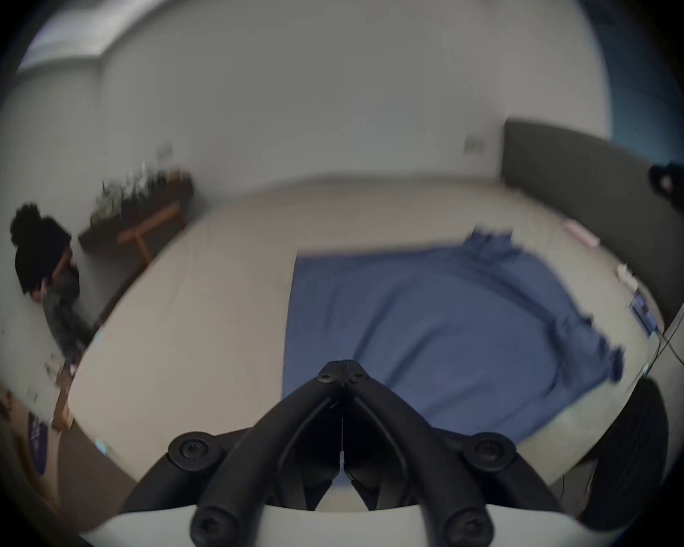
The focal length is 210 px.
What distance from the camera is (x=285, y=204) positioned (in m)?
0.908

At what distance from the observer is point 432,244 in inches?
22.09

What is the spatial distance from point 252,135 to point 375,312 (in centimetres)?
130.9

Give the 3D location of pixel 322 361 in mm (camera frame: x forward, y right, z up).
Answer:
(308, -30, -135)

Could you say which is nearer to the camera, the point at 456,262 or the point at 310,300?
the point at 310,300

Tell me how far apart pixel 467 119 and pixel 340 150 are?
2.938ft

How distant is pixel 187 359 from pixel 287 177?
1237mm

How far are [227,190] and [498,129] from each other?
1.980 m

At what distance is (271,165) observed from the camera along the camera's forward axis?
3.941ft

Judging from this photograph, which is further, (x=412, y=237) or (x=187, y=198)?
(x=187, y=198)

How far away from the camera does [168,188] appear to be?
0.996 meters

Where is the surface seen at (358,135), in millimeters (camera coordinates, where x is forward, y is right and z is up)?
(1113, 99, 835)

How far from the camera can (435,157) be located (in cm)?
118.8

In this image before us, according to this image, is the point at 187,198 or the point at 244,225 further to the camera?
the point at 187,198

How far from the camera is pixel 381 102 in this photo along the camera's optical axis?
98.3cm

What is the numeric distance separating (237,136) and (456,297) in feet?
4.737

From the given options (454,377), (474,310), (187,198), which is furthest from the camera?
(187,198)

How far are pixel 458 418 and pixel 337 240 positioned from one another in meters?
0.517

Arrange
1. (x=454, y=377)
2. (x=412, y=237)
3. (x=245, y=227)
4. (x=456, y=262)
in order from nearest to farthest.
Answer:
(x=454, y=377) → (x=456, y=262) → (x=412, y=237) → (x=245, y=227)

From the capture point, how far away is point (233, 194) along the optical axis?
1.298 metres

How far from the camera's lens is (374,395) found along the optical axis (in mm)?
76

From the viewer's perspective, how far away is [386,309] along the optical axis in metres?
0.386

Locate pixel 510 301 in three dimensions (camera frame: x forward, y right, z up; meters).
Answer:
(0.364, 0.363, -0.062)
